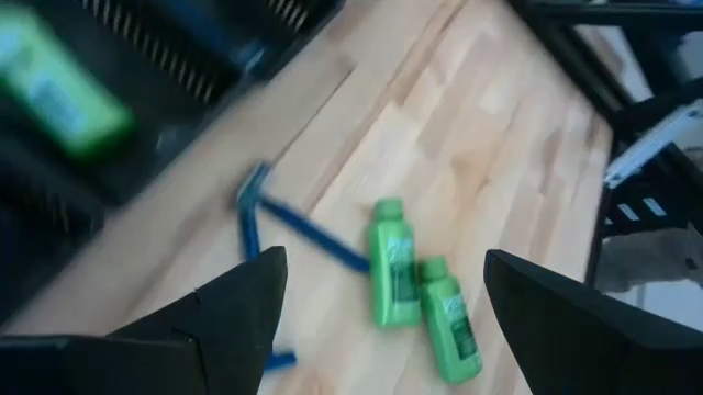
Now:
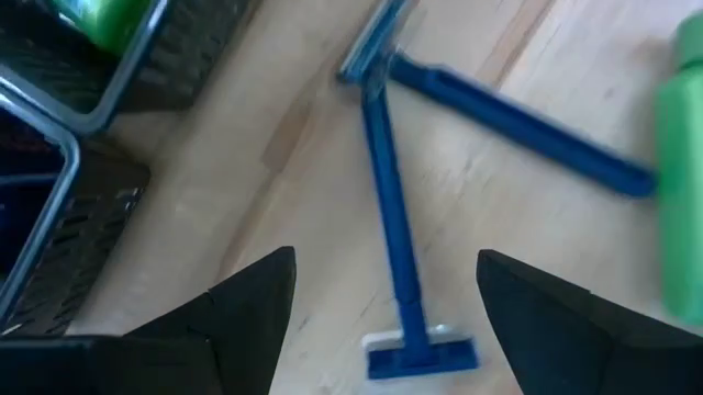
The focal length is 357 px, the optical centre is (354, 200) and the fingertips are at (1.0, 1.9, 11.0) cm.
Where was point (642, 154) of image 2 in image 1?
[366, 253]
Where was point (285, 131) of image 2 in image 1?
[187, 226]
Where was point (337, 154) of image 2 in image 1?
[220, 243]
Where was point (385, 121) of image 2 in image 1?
[254, 224]
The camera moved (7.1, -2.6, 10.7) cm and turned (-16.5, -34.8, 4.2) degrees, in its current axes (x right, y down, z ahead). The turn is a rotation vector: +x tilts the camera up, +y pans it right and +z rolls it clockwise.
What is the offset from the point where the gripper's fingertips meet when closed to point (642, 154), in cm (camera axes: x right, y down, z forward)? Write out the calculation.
Same point in image 1: (366, 253)
Lens distortion: small, but the shift is too small to rely on once the turn is undone
Depth by eye ≈ 13.4 cm
Right of the camera ≈ 11.0 cm
Down from the camera ≈ -1.8 cm
From the fingertips = (right, down, depth) - fingertips = (11.0, -1.8, 13.4) - (1.0, 1.9, 11.0) = (10.0, -3.7, 2.4) cm
If I closed now, would that point be between the fingertips? no
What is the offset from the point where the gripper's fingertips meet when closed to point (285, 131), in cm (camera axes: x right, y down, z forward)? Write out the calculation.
Same point in image 1: (187, 226)
Lens distortion: small
Corrected for the turn = (187, 226) rotated by (16.5, 34.8, -4.2) degrees = (414, 125)
Parallax in x = 414 - 285 = 129 px
Pixels from centre = 414 - 354 = 60 px
Depth = (focal length * move right - pixels from centre * move ahead) / parallax = (357 * 7.1 - 60 * 10.7) / 129 = (2534.7 - 642) / 129 = 1892.7 / 129 = 14.7 cm
Right of the camera = (x - centre x) * depth / focal length = (285 - 354) * 14.7 / 357 = -2.8 cm
Down from the camera = (y - centre y) * depth / focal length = (131 - 200) * 14.7 / 357 = -2.8 cm
From the fingertips = (right, down, depth) - fingertips = (-2.8, -2.8, 14.7) - (1.0, 1.9, 11.0) = (-3.8, -4.7, 3.7) cm
If I closed now, would that point be between the fingertips? no
